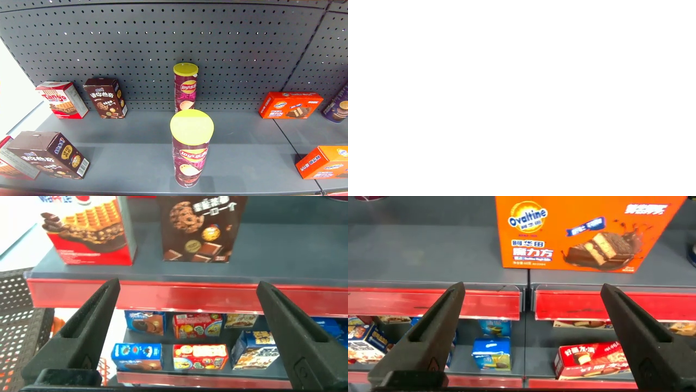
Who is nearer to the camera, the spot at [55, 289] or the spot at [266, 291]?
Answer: The spot at [266, 291]
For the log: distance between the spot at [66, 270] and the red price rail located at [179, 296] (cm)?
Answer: 13.4cm
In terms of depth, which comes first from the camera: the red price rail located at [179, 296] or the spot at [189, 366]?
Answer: The red price rail located at [179, 296]
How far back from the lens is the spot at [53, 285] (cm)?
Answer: 19.9cm
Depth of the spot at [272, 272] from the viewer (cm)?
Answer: 19.7cm
